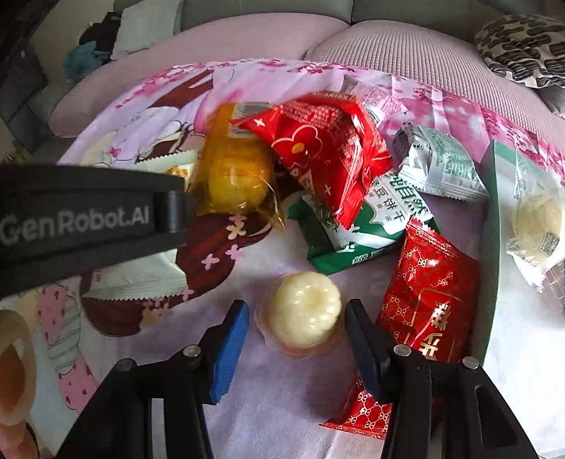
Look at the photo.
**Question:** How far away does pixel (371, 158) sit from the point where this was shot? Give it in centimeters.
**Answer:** ~11.8 cm.

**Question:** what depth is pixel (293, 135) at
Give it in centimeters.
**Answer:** ~10.9 cm.

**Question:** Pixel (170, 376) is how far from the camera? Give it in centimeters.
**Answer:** ~5.7 cm.

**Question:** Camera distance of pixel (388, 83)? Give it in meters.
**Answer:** ~0.229 m.

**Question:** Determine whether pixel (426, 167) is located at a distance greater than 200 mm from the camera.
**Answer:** No.

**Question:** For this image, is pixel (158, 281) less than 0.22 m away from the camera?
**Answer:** Yes.

